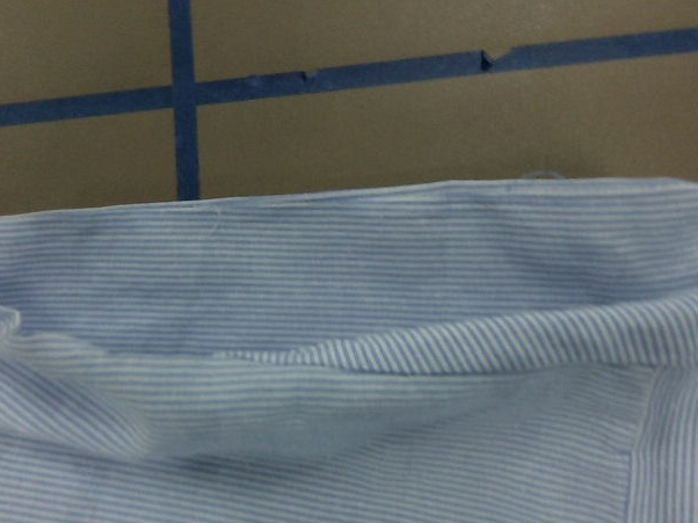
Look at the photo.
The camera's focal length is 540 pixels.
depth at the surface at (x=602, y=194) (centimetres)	18.3
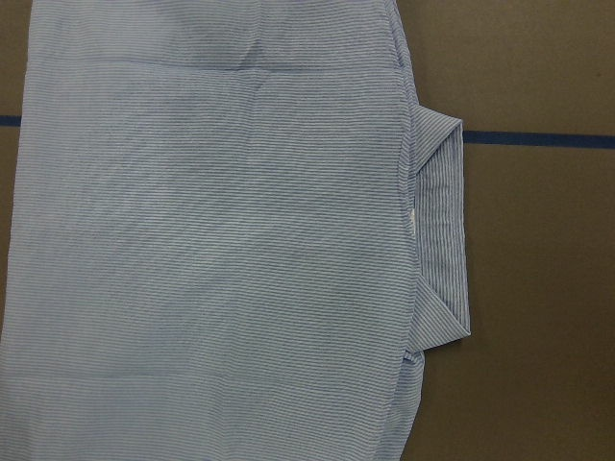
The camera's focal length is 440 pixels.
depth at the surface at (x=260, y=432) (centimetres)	34.7
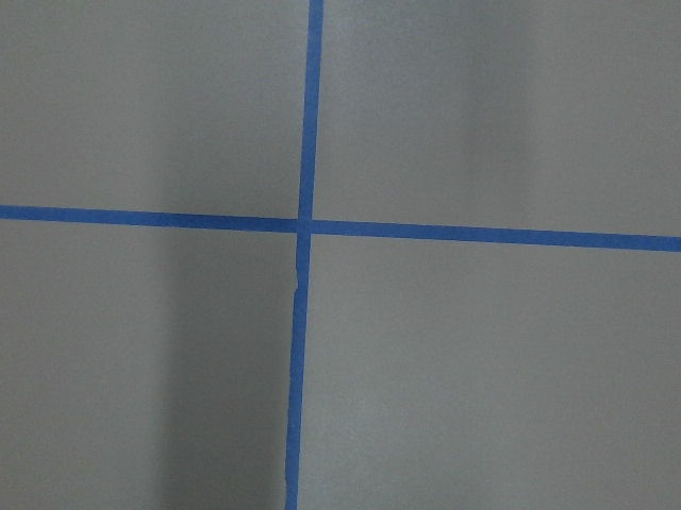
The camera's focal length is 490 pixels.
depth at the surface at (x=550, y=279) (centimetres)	34.2
